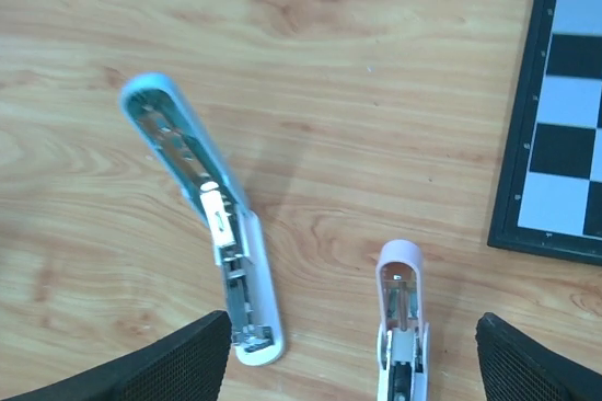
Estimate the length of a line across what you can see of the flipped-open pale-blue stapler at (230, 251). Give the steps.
Actual span ≈ 17.0 cm
Edges: (146, 73), (280, 356)
Span in pixels = sqrt((280 - 146)^2 + (356 - 73)^2) = 313 px
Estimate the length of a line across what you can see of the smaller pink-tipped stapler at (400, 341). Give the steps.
Actual span ≈ 2.7 cm
Edges: (378, 341), (427, 341)
Span in pixels = 427 - 378 = 49 px
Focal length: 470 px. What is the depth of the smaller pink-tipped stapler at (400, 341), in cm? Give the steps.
Distance = focal length * actual span / span in pixels = 470 * 2.7 / 49 = 25.9 cm
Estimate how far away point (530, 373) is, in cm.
10.1
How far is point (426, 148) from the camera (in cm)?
32.5
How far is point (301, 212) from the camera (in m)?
0.325
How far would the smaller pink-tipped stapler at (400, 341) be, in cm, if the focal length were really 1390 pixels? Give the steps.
Distance = focal length * actual span / span in pixels = 1390 * 2.7 / 49 = 76.6 cm
